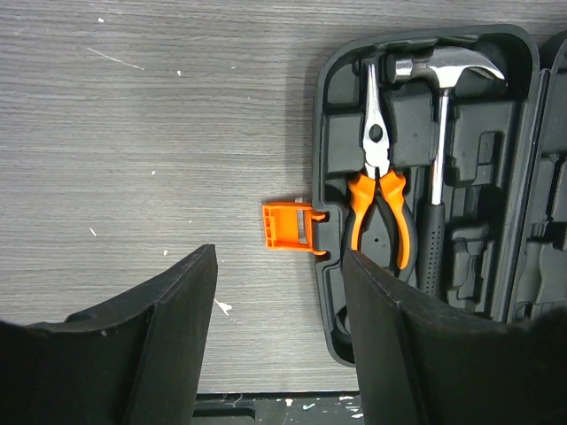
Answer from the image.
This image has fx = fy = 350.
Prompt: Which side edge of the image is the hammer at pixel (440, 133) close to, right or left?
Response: right

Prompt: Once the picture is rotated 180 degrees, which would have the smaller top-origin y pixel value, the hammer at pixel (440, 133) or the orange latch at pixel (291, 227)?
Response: the orange latch

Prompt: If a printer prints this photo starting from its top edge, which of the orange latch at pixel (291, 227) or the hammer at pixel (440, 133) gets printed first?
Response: the hammer

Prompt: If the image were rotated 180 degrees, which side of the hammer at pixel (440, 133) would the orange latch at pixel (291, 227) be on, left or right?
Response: right

